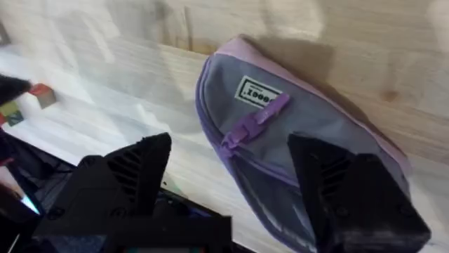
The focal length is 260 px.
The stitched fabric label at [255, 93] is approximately 1.9 centimetres in width.
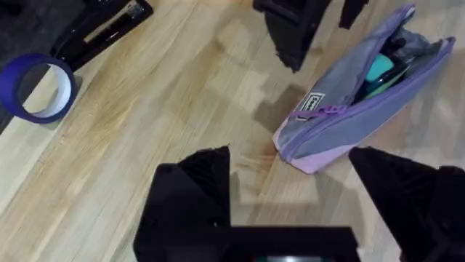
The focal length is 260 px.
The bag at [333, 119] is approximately 8.2 centimetres in width.
